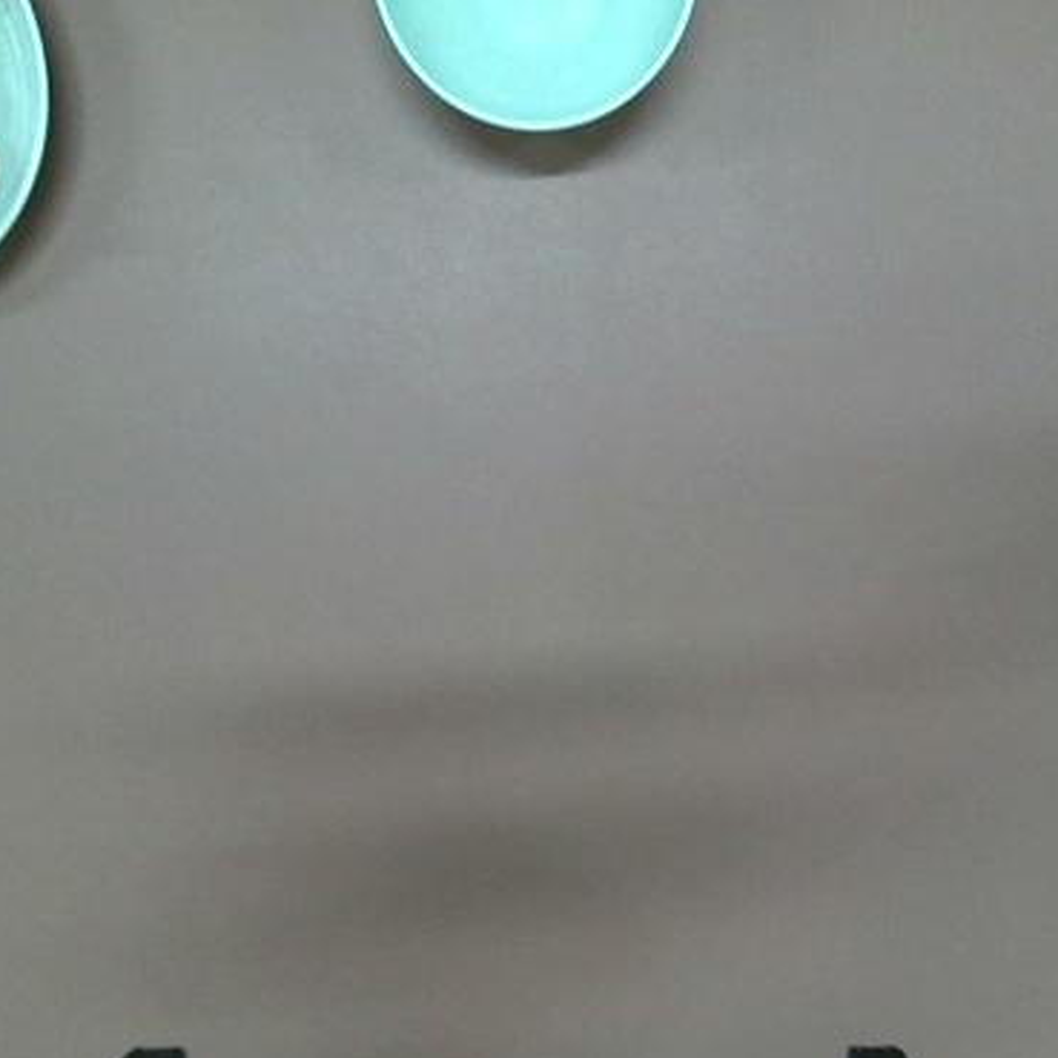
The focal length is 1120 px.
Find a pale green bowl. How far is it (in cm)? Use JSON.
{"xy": [534, 38], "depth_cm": 49.9}
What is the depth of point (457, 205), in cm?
51.9
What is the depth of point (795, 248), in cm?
53.3
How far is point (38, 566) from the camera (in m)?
0.540
